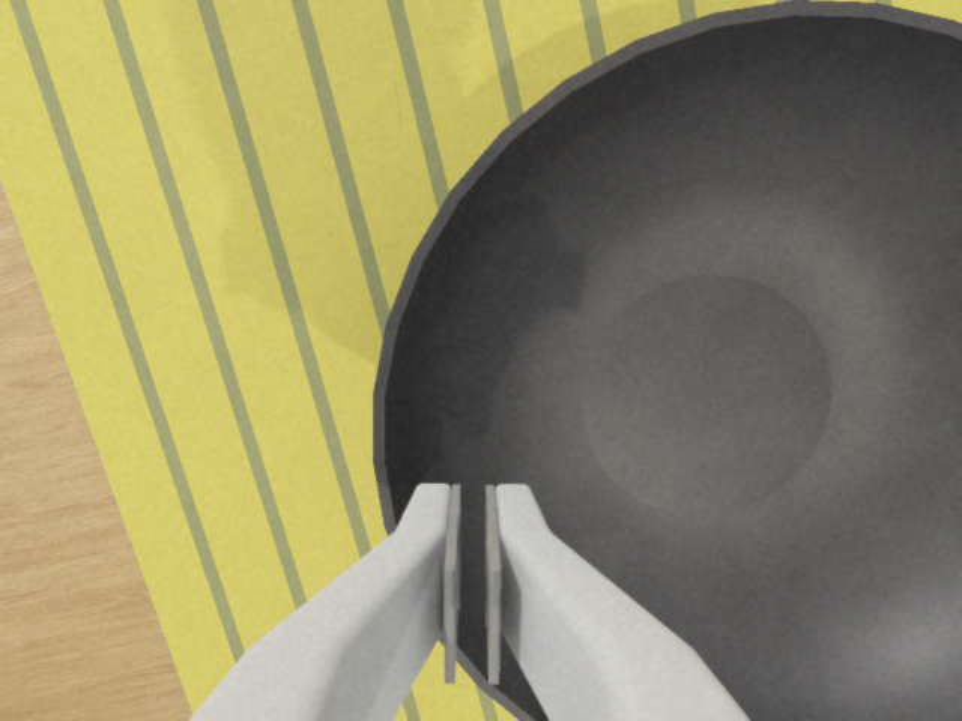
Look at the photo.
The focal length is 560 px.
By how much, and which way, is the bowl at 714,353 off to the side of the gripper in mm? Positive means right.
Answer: 77
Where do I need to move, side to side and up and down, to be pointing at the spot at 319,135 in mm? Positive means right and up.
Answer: -48, 98
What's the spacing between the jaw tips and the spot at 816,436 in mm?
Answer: 126
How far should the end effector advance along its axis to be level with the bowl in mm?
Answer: 59
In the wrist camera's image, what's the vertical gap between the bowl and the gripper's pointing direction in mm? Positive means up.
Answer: 30
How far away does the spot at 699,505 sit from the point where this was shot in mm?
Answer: 188
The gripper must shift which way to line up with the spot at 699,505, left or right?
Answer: right
